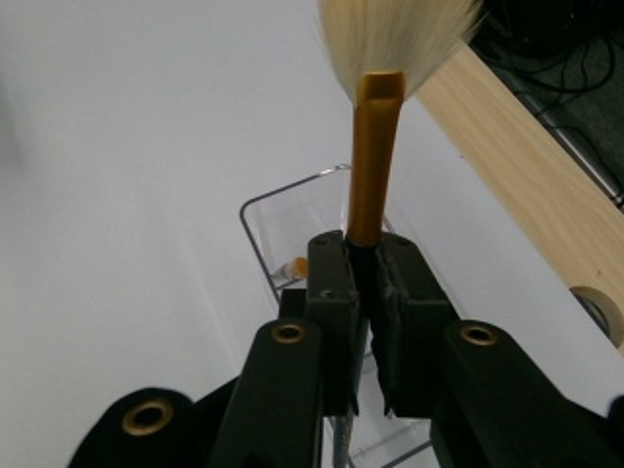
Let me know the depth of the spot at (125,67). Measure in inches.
Approximately 14.8 in.

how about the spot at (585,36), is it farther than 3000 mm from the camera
no

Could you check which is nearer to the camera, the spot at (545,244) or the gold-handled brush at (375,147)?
the gold-handled brush at (375,147)

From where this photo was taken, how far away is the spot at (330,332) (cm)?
I'd estimate 7.8 cm.

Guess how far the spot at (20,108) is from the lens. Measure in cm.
The depth is 35.7 cm.

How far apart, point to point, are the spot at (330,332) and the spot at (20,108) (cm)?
About 39.5 cm, straight-line.

